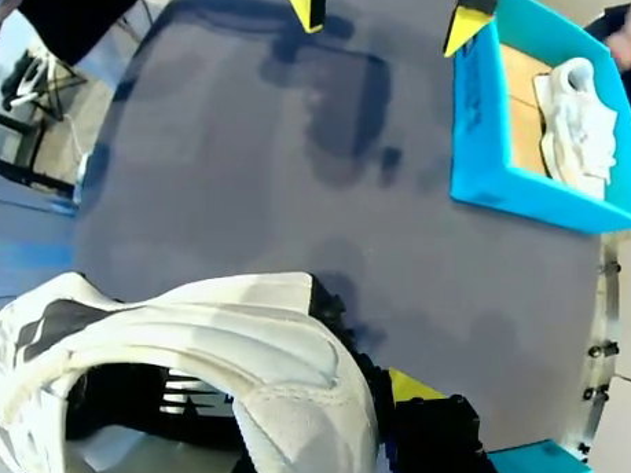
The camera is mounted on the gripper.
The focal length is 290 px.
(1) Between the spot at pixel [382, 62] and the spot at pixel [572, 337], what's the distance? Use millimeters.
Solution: 571
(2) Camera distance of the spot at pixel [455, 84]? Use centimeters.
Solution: 38.1
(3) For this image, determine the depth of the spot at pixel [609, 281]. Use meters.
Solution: 1.018
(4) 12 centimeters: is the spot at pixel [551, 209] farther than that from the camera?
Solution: yes
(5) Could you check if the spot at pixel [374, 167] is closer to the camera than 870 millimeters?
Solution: yes
